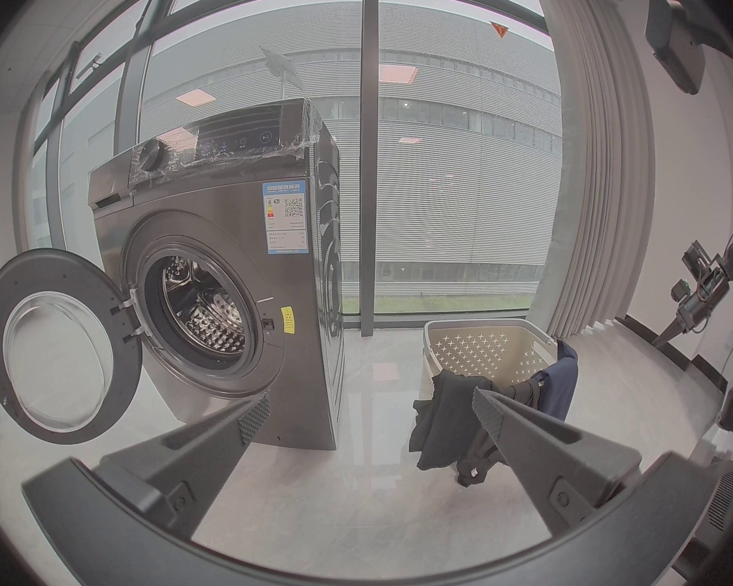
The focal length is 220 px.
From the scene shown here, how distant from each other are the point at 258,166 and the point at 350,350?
2.997 feet

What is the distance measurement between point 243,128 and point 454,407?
23.99 inches

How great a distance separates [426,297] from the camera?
4.130 feet

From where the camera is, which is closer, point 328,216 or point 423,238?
point 328,216

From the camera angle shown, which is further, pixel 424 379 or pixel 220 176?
pixel 424 379

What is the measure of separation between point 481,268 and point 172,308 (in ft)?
4.643

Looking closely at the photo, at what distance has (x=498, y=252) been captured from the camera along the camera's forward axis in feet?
3.758

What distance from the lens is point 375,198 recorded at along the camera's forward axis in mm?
884

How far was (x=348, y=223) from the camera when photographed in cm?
101.6

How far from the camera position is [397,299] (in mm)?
1256

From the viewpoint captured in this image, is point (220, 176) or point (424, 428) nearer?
point (220, 176)

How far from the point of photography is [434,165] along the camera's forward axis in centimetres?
94.9

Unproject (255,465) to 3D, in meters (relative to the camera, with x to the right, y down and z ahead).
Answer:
(-0.326, 0.515, 0.500)

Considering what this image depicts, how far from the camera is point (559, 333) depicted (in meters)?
1.018

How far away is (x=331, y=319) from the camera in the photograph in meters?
0.491

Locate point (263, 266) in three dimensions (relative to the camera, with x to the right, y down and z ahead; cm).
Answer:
(-16.9, -4.2, 33.5)

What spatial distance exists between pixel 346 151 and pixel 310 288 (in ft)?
2.720

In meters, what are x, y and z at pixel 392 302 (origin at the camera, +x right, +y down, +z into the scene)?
(0.152, 0.056, 1.262)

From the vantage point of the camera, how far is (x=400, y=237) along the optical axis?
1112mm

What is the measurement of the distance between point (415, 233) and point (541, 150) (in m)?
0.916

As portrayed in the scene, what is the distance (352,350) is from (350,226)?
0.602 meters

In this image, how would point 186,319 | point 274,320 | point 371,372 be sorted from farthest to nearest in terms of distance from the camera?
point 371,372 → point 186,319 → point 274,320

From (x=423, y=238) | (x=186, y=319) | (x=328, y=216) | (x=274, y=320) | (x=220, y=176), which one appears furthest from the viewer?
(x=423, y=238)
